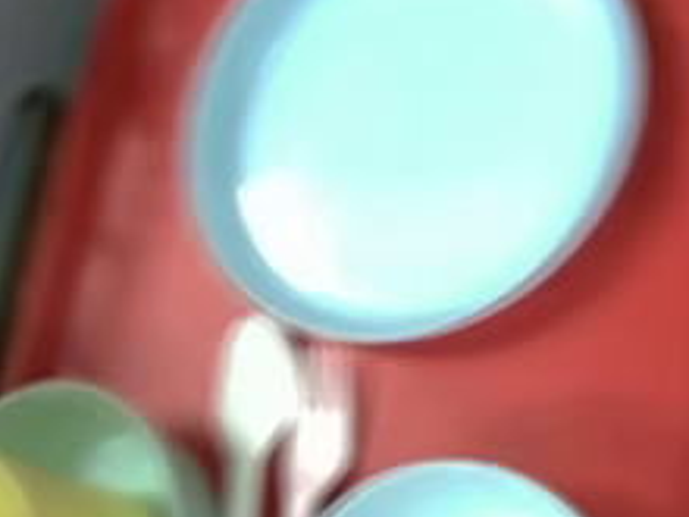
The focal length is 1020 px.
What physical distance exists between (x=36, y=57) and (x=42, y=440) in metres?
0.173

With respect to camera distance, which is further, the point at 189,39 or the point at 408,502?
the point at 189,39

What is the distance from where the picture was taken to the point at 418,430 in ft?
1.229

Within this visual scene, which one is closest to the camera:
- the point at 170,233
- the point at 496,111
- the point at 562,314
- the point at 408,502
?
the point at 408,502

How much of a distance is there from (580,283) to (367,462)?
10.3cm

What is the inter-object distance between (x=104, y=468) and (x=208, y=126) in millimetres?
143

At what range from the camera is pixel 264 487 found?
0.397 meters

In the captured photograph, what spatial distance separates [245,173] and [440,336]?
0.369 ft

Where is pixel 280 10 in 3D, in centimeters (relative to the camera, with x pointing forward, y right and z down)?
(44.5, -2.4, -10.3)

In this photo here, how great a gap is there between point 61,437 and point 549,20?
24.6 cm

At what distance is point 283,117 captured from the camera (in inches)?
17.23

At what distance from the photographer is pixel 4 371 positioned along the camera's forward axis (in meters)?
0.472

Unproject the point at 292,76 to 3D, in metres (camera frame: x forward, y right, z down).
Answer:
(0.441, -0.019, -0.075)

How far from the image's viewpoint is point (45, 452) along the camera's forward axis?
0.417m

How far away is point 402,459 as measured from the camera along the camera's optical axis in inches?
14.75

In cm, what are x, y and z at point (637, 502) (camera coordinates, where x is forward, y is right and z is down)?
(32.9, 9.9, 8.3)

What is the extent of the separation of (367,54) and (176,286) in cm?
12.4

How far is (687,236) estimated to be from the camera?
34.6cm

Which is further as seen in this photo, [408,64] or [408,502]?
[408,64]

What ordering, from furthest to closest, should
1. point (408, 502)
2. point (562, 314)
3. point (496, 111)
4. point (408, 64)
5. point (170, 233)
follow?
point (170, 233), point (408, 64), point (496, 111), point (562, 314), point (408, 502)

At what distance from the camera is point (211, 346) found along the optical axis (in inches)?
16.82

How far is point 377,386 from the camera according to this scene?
0.387 meters

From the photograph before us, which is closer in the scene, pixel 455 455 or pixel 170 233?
pixel 455 455
